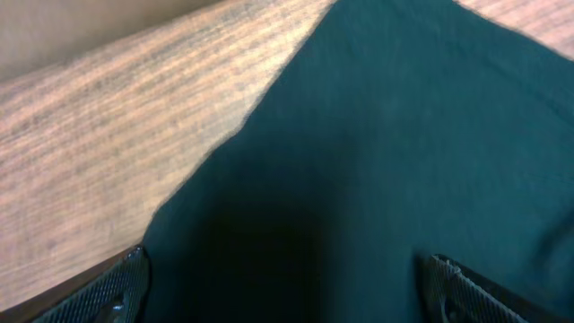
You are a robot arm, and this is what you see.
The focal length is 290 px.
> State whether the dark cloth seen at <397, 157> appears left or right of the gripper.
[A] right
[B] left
[A]
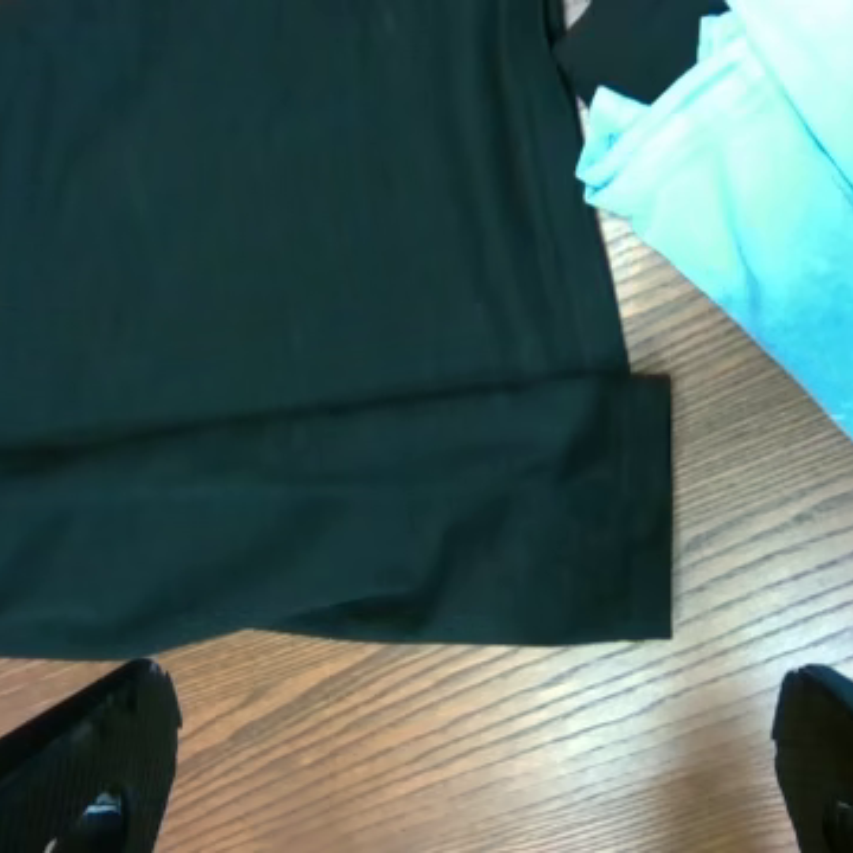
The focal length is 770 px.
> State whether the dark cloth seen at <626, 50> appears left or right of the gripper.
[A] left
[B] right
[B]
